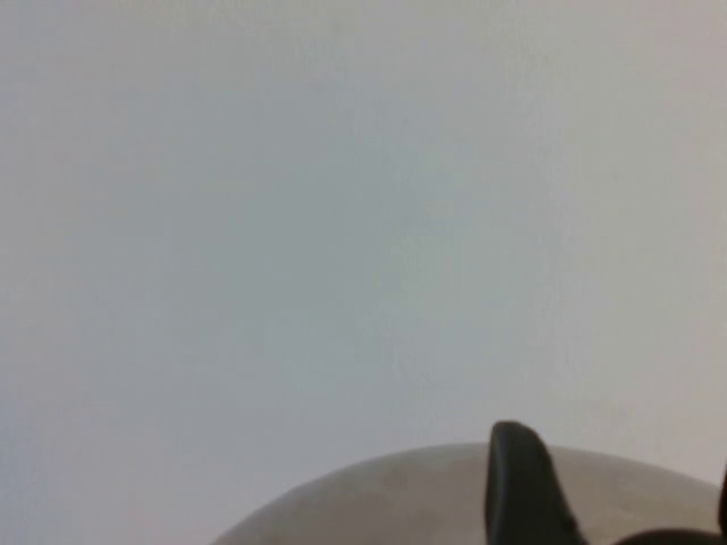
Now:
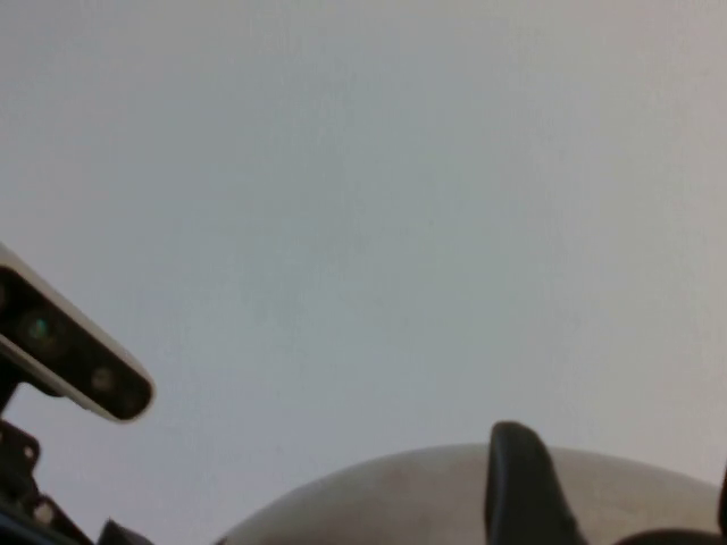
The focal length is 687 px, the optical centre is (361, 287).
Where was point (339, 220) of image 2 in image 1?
[82, 61]
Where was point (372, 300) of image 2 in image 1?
[117, 162]
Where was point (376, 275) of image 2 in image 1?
[124, 133]
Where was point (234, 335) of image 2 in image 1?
out of view
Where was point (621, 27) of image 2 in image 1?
out of view
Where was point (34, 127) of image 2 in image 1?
out of view
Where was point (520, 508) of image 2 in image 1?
on the gripper
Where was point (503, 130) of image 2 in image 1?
out of view
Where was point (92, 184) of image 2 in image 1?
out of view
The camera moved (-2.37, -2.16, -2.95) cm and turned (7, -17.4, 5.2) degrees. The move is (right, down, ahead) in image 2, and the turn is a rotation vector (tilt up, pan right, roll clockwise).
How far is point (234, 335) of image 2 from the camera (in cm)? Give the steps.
Match in image 1: out of view, so can't triangulate
Depth by eye ≈ 46.1 cm
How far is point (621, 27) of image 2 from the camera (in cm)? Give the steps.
Match in image 1: out of view, so can't triangulate
Depth by eye ≈ 39.9 cm
